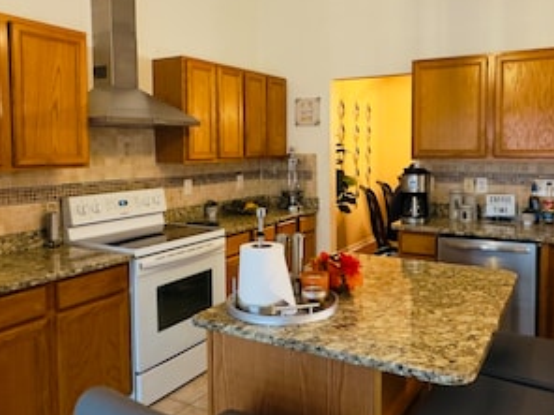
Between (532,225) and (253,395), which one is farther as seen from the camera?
(532,225)

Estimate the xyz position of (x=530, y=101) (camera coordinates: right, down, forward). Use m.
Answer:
(1.78, -0.74, 3.31)

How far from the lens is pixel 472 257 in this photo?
331 cm

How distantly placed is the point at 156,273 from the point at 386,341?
182cm

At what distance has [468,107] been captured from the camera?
3549 mm

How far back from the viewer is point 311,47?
176 inches

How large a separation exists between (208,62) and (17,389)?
8.23 ft

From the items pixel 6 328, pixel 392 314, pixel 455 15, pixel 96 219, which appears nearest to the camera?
pixel 392 314

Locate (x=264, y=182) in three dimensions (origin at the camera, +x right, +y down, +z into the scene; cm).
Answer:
(-11, -26, 490)

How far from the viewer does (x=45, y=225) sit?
3056 mm

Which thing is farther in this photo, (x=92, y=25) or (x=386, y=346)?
(x=92, y=25)

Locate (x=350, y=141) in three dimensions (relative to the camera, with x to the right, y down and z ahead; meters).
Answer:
(0.84, -0.76, 5.46)

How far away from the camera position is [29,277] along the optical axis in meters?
2.36

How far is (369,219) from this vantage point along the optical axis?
6.31m

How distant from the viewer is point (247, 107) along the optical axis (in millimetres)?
4169

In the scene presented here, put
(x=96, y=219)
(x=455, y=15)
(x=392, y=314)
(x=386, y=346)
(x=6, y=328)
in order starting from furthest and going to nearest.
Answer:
(x=455, y=15) → (x=96, y=219) → (x=6, y=328) → (x=392, y=314) → (x=386, y=346)

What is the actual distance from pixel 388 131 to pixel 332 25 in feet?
7.79

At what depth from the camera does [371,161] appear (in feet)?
20.1

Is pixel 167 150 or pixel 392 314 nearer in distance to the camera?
pixel 392 314

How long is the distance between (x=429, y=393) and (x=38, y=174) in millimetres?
2500

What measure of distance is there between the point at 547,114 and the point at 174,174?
9.16ft

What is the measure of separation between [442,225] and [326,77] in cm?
173

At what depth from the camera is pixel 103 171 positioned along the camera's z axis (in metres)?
3.43
